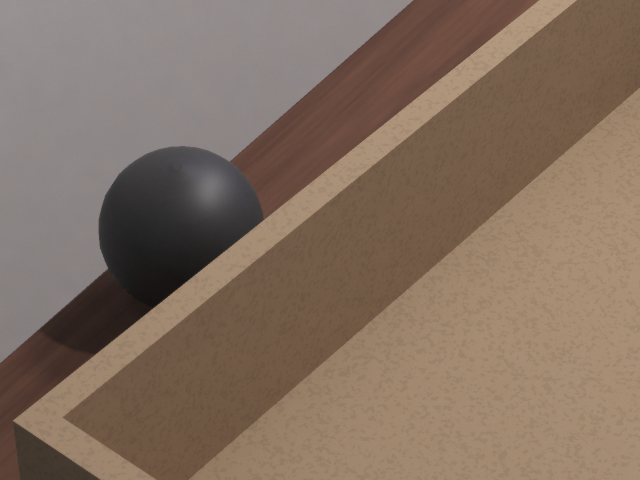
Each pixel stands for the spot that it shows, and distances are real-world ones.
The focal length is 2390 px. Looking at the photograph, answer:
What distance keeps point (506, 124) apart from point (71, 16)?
1.684 feet

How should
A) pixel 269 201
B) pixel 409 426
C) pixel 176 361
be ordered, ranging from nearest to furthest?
pixel 176 361 < pixel 409 426 < pixel 269 201

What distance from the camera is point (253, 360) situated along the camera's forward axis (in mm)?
766

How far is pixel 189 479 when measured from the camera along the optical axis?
767 millimetres

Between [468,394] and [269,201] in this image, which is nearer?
[468,394]

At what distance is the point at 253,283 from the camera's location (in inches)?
29.25

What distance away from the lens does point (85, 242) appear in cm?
141.0

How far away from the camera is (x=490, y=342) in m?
0.813

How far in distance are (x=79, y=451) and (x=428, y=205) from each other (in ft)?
0.608

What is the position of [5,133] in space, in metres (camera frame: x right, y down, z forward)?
(-0.170, -0.058, 1.293)

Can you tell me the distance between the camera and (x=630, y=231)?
853mm

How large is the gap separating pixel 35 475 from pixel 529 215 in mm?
239

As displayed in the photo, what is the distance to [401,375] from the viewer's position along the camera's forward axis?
2.629 ft

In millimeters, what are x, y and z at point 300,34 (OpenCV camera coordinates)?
(-12, -131, 1524)

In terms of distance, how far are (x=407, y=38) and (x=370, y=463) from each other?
0.737 feet

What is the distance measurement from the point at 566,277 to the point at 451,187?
0.175 feet

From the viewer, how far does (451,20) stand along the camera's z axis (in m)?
0.946

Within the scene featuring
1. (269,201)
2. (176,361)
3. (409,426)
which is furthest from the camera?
(269,201)

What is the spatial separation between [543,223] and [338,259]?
0.349 feet

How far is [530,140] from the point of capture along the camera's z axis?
0.855 metres

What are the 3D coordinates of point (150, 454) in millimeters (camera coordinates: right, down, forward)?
(-53, 67, 740)

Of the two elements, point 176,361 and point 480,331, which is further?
point 480,331
